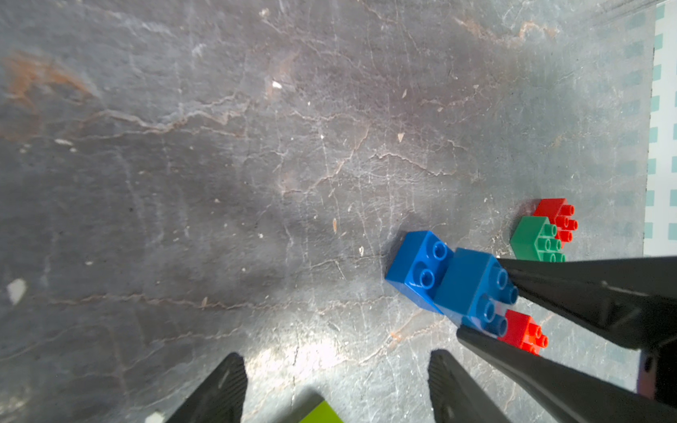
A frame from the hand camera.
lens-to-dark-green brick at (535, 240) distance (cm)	22.1
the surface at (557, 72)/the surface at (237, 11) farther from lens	surface at (557, 72)
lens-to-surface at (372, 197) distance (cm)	15.0
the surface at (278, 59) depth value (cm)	12.0
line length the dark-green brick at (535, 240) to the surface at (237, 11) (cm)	24.9
